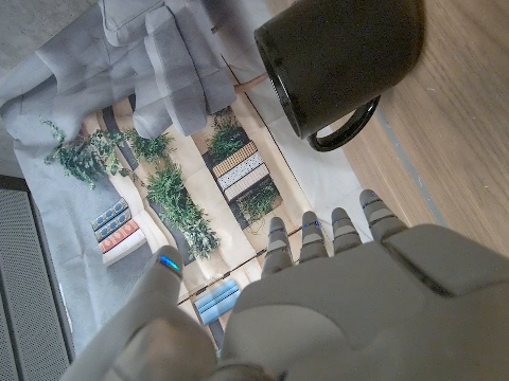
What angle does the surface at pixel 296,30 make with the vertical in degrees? About 4 degrees.
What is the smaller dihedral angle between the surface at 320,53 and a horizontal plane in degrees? About 85 degrees.
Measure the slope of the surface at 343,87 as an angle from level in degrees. About 87 degrees.
